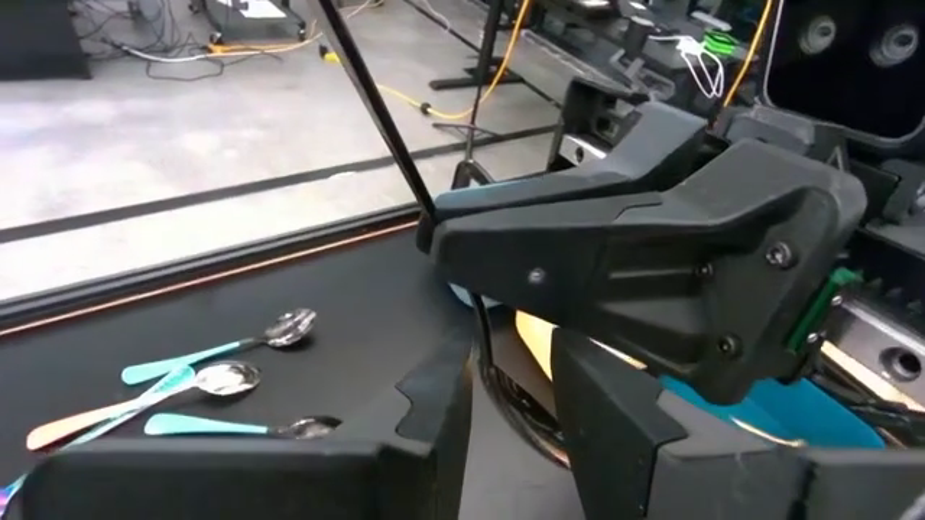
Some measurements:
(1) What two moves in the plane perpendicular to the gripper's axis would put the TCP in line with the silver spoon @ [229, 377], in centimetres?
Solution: 22.9 to the left, then 18.7 down
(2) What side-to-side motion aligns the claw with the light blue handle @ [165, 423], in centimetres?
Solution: 26.3 to the left
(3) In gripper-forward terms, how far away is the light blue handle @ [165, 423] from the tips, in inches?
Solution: 8.7
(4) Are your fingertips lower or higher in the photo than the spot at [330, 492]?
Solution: higher
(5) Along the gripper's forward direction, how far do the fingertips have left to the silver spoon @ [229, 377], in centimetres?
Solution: 26.8
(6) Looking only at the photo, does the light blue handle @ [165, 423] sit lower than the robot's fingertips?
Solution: yes
